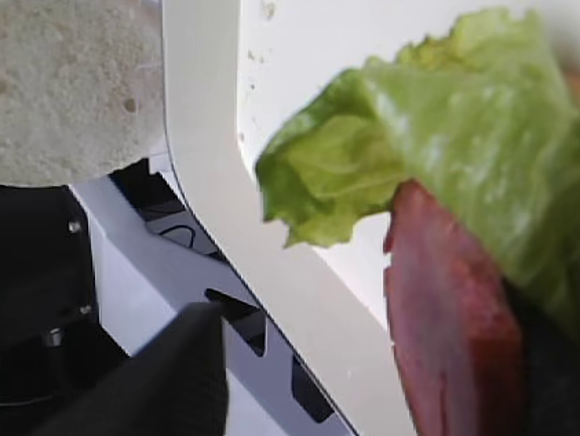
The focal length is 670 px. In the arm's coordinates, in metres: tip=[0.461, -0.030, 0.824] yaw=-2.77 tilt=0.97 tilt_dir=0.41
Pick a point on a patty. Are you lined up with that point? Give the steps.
Patty: pixel (451, 371)
Spot straight below the gripper: (415, 334)
Offset right in the picture ≈ 0.014 m
Offset up in the picture ≈ 0.002 m
Picture right, in the arm's axes = (cos(yaw), sin(yaw)) = (cos(-2.77), sin(-2.77)) = (-0.932, -0.363)
Picture up, in the arm's axes = (-sin(yaw), cos(yaw)) = (0.363, -0.932)
Move = offset right * picture right + offset up * picture up = 0.014 * (-0.932, -0.363) + 0.002 * (0.363, -0.932) = (-0.012, -0.007) m
Target = tip + move = (0.461, -0.030) + (-0.012, -0.007) = (0.449, -0.037) m
Distance to move = sqrt((-0.012)^2 + (-0.007)^2) = 0.014 m
Lined up (within 0.02 m)? 0.014 < 0.02, so yes
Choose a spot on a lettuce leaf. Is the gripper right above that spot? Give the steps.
Lettuce leaf: pixel (456, 151)
Spot straight below the gripper: (415, 334)
Offset right in the picture ≈ 0.008 m
Offset up in the picture ≈ 0.039 m
Picture right, in the arm's axes = (cos(yaw), sin(yaw)) = (cos(-2.77), sin(-2.77)) = (-0.932, -0.363)
Picture up, in the arm's axes = (-sin(yaw), cos(yaw)) = (0.363, -0.932)
Move = offset right * picture right + offset up * picture up = 0.008 * (-0.932, -0.363) + 0.039 * (0.363, -0.932) = (0.007, -0.039) m
Target = tip + move = (0.461, -0.030) + (0.007, -0.039) = (0.468, -0.069) m
Distance to move = sqrt(0.007^2 + (-0.039)^2) = 0.040 m
Lined up (within 0.02 m)? 0.040 >= 0.02, so no
